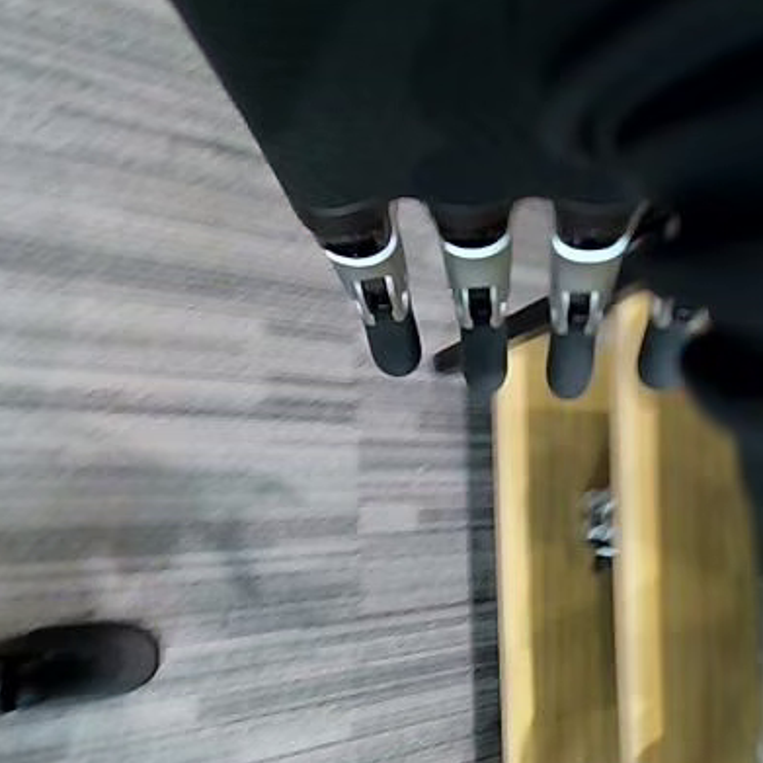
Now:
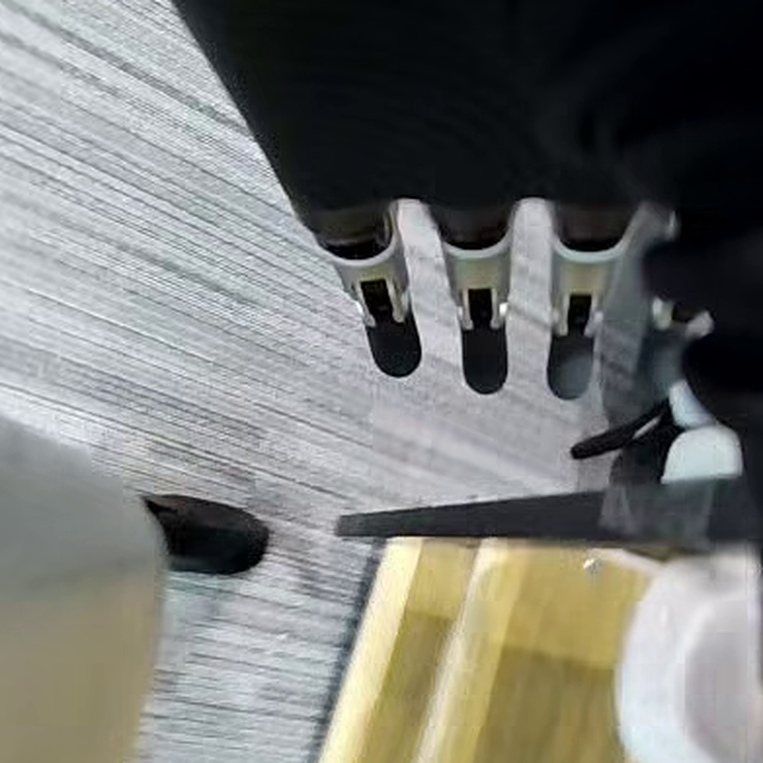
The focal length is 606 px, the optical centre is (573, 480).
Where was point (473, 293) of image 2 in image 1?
on the gripper
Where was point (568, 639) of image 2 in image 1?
hidden
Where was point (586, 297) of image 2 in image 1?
on the gripper
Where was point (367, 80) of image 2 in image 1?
on the gripper
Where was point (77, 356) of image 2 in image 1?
[177, 243]
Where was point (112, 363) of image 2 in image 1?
[209, 244]
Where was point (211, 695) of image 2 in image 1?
[394, 518]
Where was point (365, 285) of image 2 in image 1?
on the gripper
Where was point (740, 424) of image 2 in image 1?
on the gripper
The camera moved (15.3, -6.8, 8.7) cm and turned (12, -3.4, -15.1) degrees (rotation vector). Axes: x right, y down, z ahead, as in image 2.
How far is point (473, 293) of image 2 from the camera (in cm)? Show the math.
Same point in image 1: it moves with the camera, so can't triangulate
Depth by eye: about 16.0 cm
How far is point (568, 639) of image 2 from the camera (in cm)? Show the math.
Same point in image 1: hidden, so can't triangulate
Depth by eye: about 41.0 cm
